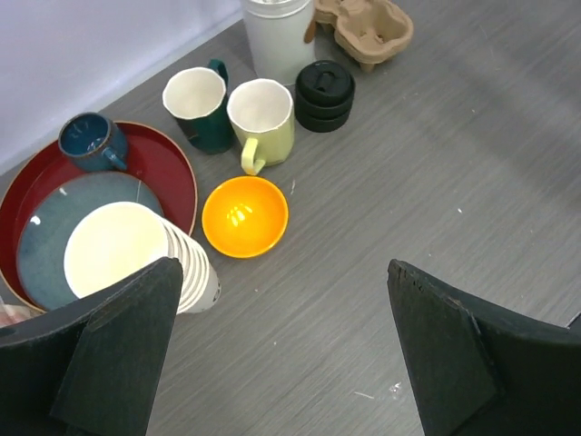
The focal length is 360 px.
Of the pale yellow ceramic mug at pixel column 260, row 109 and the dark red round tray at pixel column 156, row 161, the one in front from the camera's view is the pale yellow ceramic mug.
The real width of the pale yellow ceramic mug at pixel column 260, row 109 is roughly 7.5 cm.
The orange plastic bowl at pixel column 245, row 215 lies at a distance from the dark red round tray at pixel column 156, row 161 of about 17.8 cm.
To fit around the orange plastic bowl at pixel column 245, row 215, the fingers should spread 11.0 cm.
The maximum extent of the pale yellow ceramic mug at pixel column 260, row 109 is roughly 11.6 cm.
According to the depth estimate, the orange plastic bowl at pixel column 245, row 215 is 48.9 cm from the camera.
